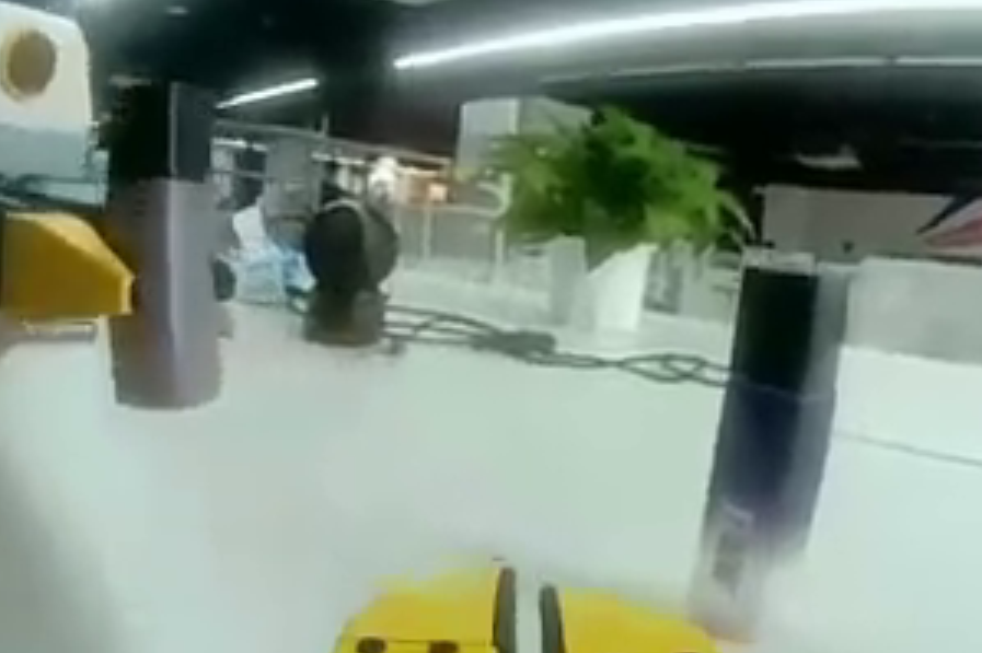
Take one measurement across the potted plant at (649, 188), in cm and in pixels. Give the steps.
True size ~ 24.9 cm
Edges: (553, 242), (705, 158)
Size in pixels = sqrt((705 - 553)**2 + (242 - 158)**2) = 174 px
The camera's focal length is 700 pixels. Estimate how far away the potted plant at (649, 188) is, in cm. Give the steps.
Distance = focal length * true size / size in pixels = 700 * 24.9 / 174 = 100.2 cm
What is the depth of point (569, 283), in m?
0.991
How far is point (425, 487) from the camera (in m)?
0.306
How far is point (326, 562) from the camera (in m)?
0.209
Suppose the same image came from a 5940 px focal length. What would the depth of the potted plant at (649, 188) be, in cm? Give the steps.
Distance = focal length * true size / size in pixels = 5940 * 24.9 / 174 = 850.0 cm
